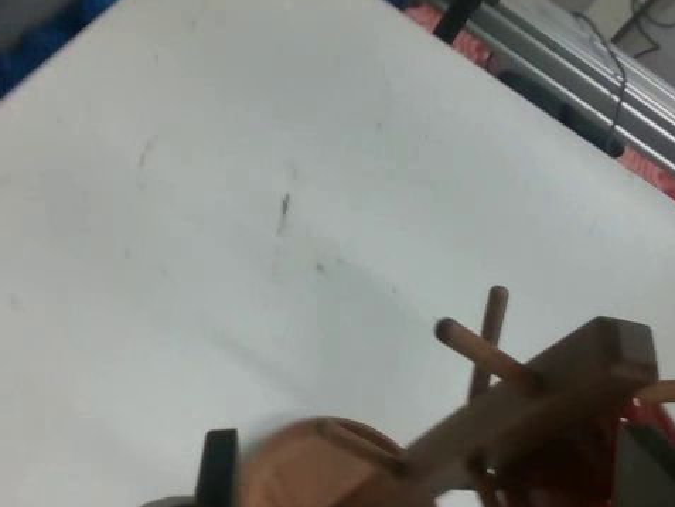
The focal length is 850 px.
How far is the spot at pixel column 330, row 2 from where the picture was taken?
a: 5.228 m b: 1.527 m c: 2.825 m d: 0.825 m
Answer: d
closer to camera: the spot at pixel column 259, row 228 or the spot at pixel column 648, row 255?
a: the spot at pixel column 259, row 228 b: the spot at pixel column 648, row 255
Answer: a
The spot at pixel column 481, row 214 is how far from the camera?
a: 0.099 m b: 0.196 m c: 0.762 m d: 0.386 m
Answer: c
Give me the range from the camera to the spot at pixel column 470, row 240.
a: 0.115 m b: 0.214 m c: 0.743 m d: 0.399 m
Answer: c
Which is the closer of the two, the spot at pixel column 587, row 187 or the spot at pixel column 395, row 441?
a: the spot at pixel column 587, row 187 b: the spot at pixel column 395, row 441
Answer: b
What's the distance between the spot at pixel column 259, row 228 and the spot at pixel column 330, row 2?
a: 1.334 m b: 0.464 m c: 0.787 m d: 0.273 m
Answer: d
